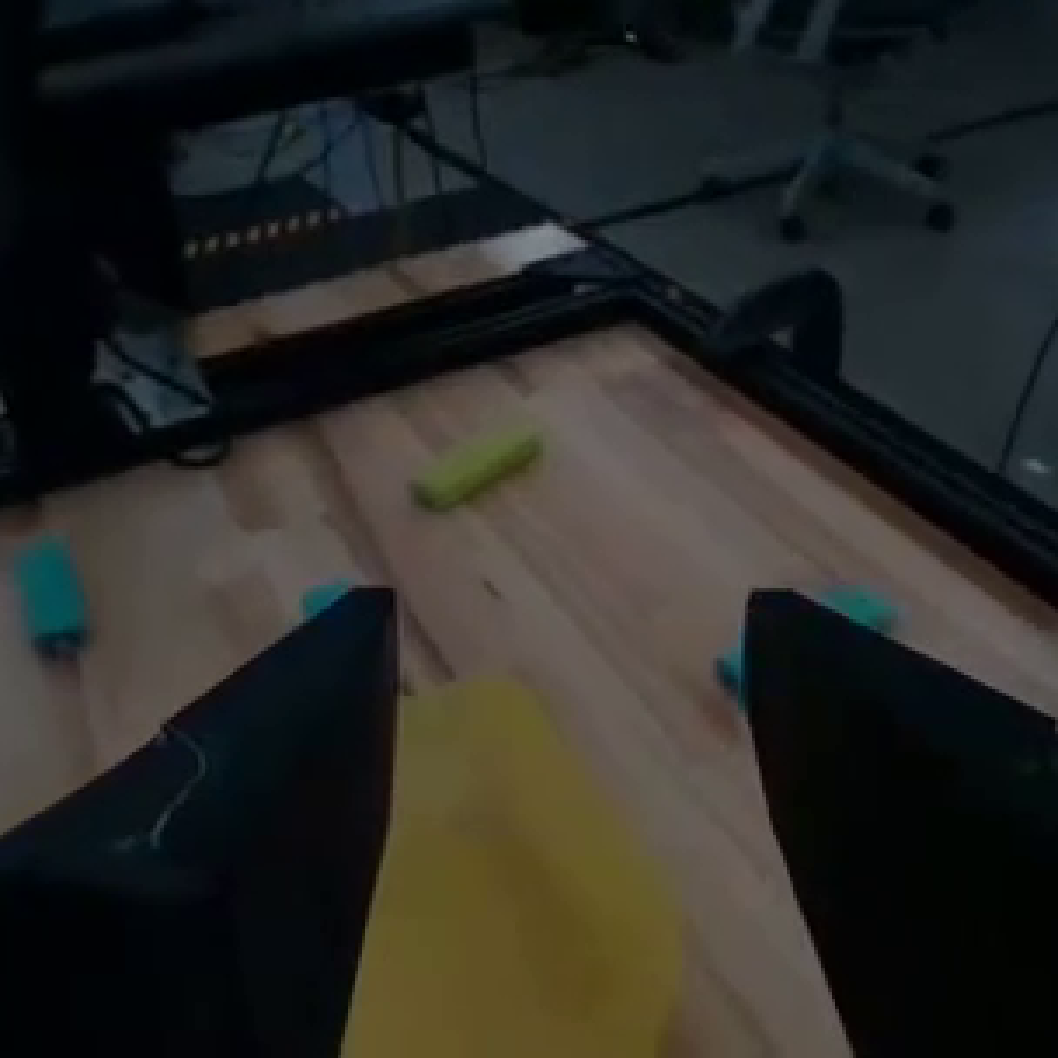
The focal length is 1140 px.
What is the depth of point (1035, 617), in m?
0.481
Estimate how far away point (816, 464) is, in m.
0.592
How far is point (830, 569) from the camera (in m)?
0.519
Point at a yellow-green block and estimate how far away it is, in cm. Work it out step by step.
Position in the image: (471, 468)
Opposite edges: (415, 498), (540, 436)
Apparent size = √((540 - 415)² + (498 - 436)²) = 140 px
True size ≈ 7.8 cm
Depth = focal length · true size / apparent size = 1140 · 7.8 / 140 = 63.5 cm
